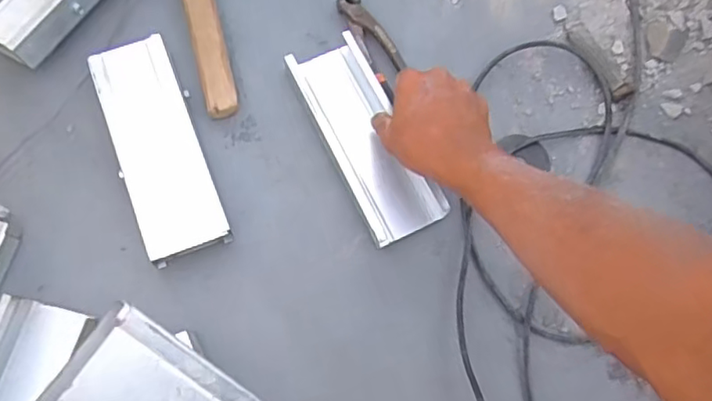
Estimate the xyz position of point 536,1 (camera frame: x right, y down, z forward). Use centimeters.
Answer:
(20.9, -23.0, 69.1)

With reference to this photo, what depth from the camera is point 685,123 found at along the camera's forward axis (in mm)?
647

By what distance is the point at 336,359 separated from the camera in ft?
1.852

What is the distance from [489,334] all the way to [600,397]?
0.392ft

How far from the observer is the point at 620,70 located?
651mm

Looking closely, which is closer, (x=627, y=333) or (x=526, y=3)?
(x=627, y=333)

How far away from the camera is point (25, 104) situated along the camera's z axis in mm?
628

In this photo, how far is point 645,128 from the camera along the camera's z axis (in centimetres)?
64.6

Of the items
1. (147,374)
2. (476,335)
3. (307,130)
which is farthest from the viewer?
(307,130)

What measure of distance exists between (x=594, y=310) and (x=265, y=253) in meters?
0.336

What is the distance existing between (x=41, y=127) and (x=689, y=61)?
710 mm

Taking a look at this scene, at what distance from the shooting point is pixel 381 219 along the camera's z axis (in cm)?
58.6

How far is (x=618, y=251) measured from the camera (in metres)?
0.330

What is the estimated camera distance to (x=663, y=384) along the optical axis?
30.4 cm

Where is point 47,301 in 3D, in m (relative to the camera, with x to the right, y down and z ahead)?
(-0.291, 0.096, 0.561)

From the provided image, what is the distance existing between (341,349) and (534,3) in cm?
44.9

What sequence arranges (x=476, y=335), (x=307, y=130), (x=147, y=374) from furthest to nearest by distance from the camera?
(x=307, y=130)
(x=476, y=335)
(x=147, y=374)

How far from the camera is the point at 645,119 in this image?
0.646m

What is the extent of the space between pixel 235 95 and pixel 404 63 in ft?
0.612

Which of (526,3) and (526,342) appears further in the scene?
(526,3)

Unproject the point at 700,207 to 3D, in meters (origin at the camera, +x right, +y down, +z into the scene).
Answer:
(0.361, 0.008, 0.624)

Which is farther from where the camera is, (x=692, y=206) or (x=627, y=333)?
(x=692, y=206)

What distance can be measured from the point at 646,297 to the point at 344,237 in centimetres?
32.9
